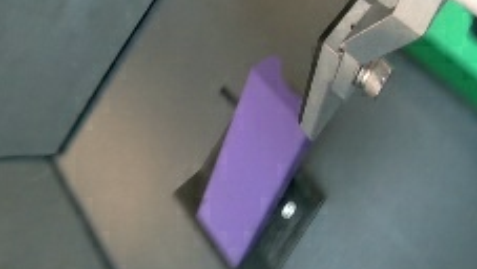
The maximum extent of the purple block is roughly 15.2 cm.
